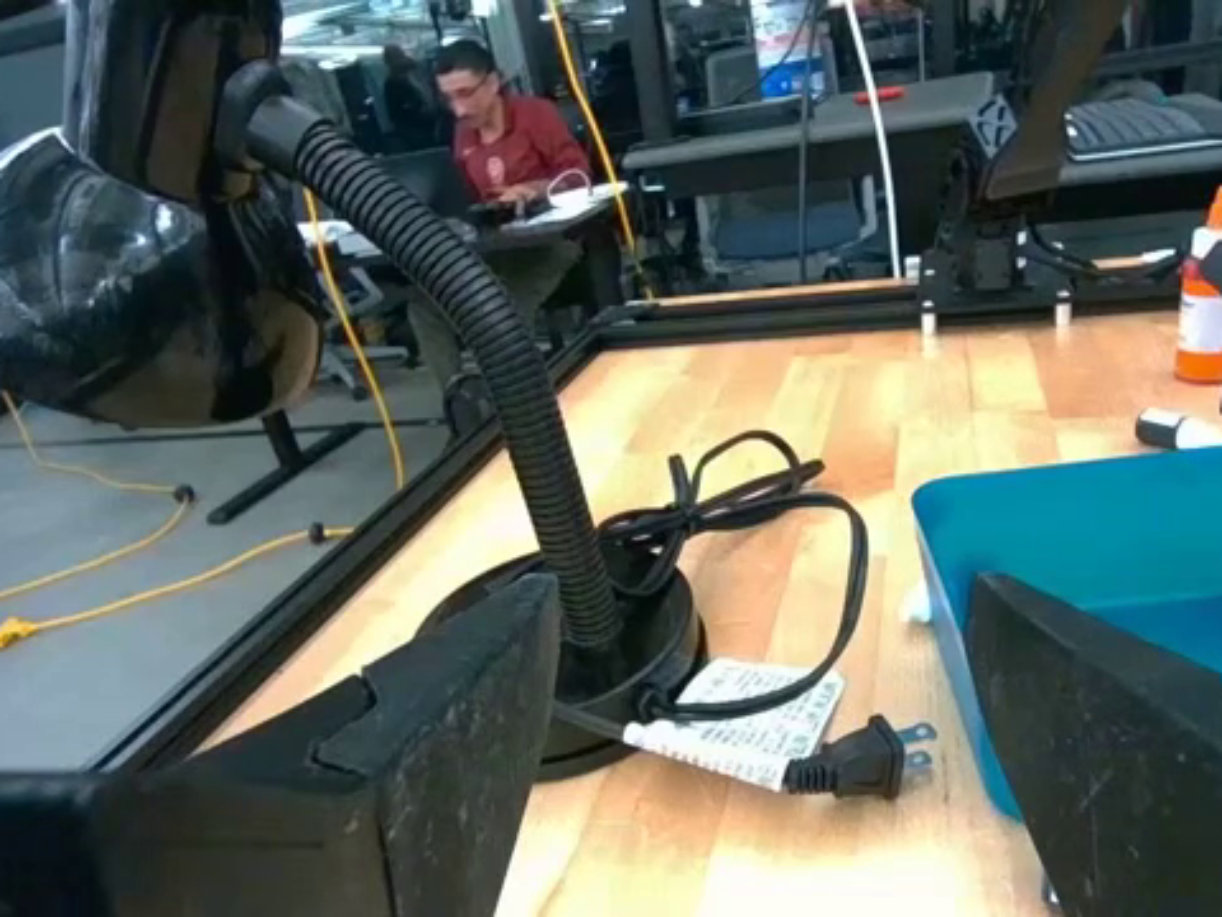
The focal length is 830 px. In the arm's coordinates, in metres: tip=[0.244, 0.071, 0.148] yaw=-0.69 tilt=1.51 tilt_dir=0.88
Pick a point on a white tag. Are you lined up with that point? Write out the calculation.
White tag: at (749, 747)
Where the gripper would land, going straight down: below the image
Gap right in the image ≈ -0.012 m
Gap up in the image ≈ 0.126 m
Image right, in the arm's axes = (cos(yaw), sin(yaw)) = (cos(-0.69), sin(-0.69)) = (0.771, -0.637)
Image up, in the arm's axes = (-sin(yaw), cos(yaw)) = (0.637, 0.771)
Move = gap right * image right + gap up * image up = -0.012 * (0.771, -0.637) + 0.126 * (0.637, 0.771) = (0.071, 0.105) m
New position = tip + move = (0.244, 0.071) + (0.071, 0.105) = (0.315, 0.176) m
Length of the move = sqrt(0.071^2 + 0.105^2) = 0.127 m
Lined up (within 0.02 m)? 0.127 >= 0.02, so no
